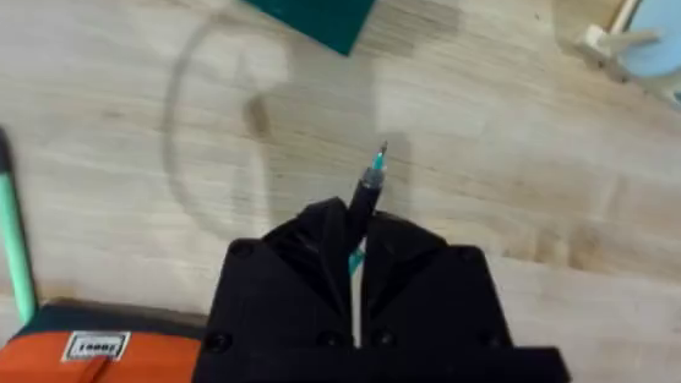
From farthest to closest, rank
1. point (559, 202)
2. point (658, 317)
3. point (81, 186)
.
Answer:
point (658, 317), point (559, 202), point (81, 186)

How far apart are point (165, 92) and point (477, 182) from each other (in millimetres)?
245

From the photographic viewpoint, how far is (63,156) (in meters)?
0.314

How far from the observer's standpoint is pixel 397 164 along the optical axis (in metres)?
0.349

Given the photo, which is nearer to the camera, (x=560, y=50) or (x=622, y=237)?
(x=560, y=50)

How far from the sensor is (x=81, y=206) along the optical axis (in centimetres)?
32.3

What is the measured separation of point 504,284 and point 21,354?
36.0cm

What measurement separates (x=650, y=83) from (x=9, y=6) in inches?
18.01

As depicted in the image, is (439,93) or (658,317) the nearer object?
(439,93)

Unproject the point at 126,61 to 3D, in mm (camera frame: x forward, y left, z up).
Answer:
(305, 144, 88)

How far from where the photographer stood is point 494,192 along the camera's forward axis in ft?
1.200

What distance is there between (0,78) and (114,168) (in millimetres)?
88

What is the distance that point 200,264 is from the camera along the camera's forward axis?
0.346 metres

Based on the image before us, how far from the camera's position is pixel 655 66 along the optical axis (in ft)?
0.928

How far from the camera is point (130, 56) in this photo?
1.001ft

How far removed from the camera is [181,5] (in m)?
0.302

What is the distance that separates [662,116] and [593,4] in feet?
0.382

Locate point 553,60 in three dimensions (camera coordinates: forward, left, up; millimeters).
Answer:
(347, -167, 103)

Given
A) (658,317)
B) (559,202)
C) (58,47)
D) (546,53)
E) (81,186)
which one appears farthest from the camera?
(658,317)

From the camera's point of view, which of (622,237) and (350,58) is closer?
(350,58)

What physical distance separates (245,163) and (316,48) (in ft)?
0.322

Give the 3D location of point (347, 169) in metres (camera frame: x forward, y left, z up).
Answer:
(0.344, -0.005, 0.017)

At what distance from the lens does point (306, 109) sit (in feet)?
1.080
